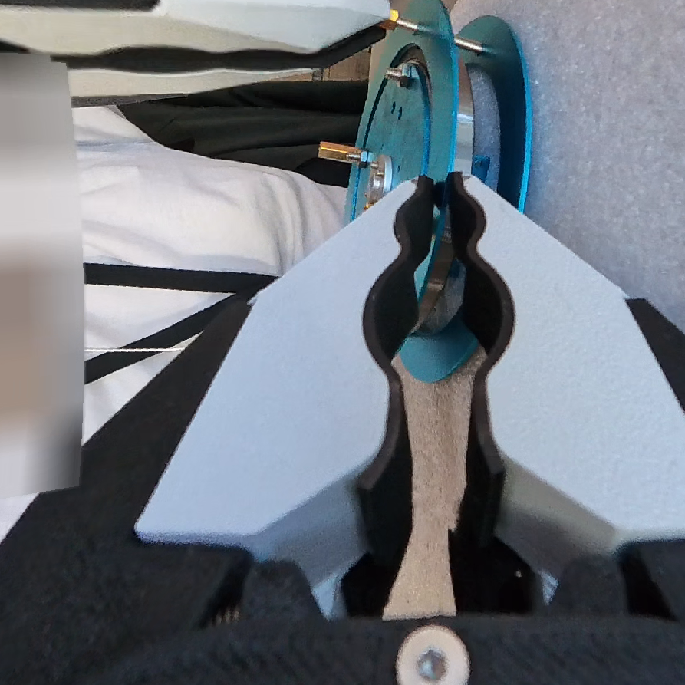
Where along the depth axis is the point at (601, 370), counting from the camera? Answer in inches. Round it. about 3 inches
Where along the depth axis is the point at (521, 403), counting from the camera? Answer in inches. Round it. about 3 inches
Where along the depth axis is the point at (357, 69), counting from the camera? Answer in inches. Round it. about 32 inches
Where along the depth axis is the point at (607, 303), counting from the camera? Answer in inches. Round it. about 4 inches
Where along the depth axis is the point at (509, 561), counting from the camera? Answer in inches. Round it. about 6 inches
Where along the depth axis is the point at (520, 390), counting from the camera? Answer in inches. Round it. about 3 inches
